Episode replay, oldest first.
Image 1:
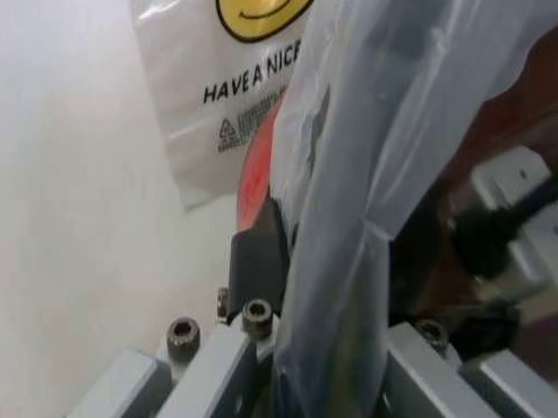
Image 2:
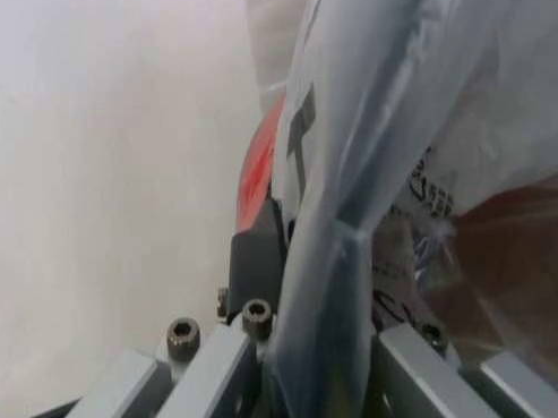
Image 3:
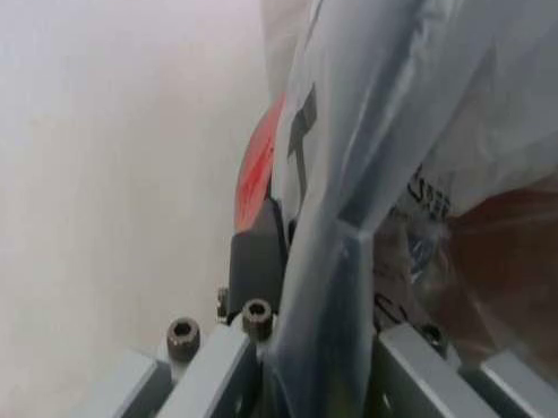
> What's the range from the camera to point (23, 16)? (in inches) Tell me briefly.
Estimated at 13 in.
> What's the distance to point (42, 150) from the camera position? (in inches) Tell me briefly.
Somewhere near 15 in.
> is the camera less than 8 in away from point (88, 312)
no
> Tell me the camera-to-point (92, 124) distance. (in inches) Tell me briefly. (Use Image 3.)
It's 15 in away.
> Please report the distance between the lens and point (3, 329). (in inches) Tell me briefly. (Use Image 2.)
It's about 18 in away.
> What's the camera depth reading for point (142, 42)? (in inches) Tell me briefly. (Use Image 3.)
Roughly 14 in from the viewpoint.
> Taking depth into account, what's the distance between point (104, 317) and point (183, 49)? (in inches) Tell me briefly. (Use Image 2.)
About 12 in, straight-line.
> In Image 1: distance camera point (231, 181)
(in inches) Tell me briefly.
The camera is 20 in from point (231, 181).
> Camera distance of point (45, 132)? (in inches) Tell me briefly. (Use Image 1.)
Close to 16 in.
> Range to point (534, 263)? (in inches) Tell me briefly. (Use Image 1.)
The depth is 6 in.
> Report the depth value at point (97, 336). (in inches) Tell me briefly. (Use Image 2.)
Somewhere near 20 in.
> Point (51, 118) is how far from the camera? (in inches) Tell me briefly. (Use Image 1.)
Its depth is about 16 in.
